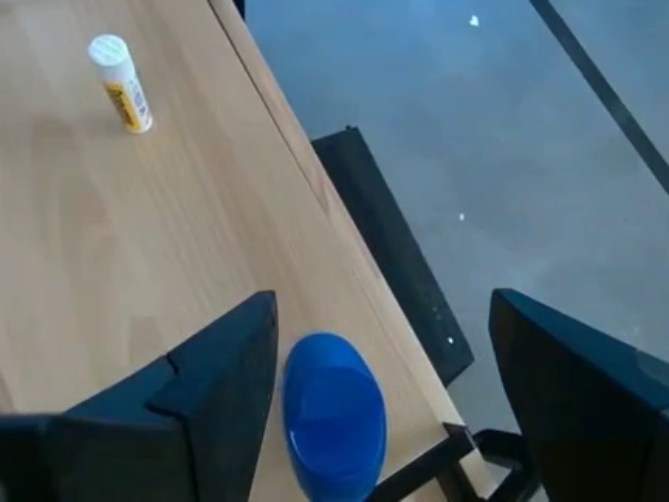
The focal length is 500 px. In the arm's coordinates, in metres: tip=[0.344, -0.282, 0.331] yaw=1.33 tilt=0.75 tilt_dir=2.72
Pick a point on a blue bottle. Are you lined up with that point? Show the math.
Blue bottle: at (335, 411)
Spot straight below the gripper: (330, 360)
Error right in the picture ≈ 0.003 m
Error up in the picture ≈ -0.019 m
Picture right, in the arm's axes = (cos(yaw), sin(yaw)) = (cos(1.33), sin(1.33)) = (0.238, 0.971)
Picture up, in the arm's axes = (-sin(yaw), cos(yaw)) = (-0.971, 0.238)
Move = error right × picture right + error up × picture up = 0.003 × (0.238, 0.971) + (-0.019) × (-0.971, 0.238) = (0.019, -0.002) m
New position = tip + move = (0.344, -0.282) + (0.019, -0.002) = (0.363, -0.284) m
Length of the move = √(0.019² + (-0.002)²) = 0.019 m
Lined up (within 0.02 m)? 0.019 < 0.02, so yes
